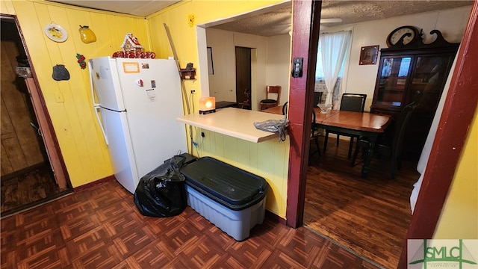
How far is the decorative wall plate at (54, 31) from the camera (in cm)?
198.7
